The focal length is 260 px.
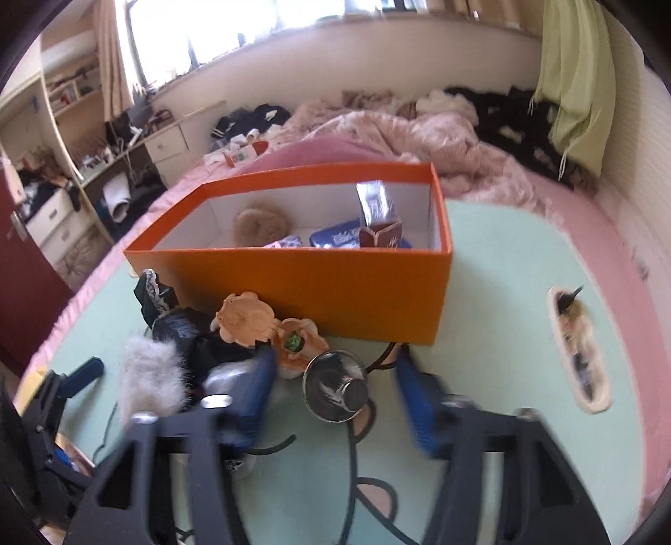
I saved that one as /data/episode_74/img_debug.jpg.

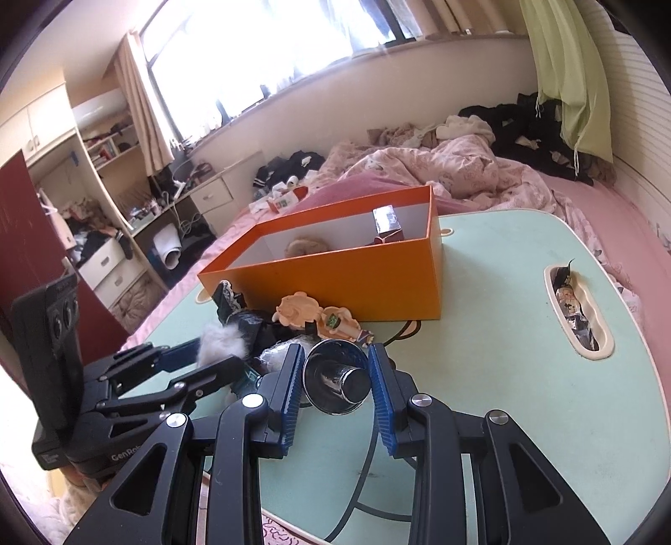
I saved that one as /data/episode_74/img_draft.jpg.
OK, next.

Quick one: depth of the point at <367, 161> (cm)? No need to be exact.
Approximately 65cm.
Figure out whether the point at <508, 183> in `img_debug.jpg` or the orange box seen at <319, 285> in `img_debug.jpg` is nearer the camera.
The orange box seen at <319, 285> in `img_debug.jpg`.
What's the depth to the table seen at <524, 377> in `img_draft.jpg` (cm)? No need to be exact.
Approximately 12cm.
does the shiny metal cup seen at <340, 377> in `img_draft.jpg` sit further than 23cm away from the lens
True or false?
False.
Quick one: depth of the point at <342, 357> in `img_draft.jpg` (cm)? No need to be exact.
Approximately 11cm.
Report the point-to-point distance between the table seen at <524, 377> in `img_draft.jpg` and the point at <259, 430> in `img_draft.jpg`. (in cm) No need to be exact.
Approximately 14cm.
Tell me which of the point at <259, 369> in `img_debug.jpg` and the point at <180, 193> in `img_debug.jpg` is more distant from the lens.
The point at <180, 193> in `img_debug.jpg`.
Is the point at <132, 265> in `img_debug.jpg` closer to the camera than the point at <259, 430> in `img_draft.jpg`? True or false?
False.
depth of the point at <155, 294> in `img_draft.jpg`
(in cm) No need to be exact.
Approximately 170cm.
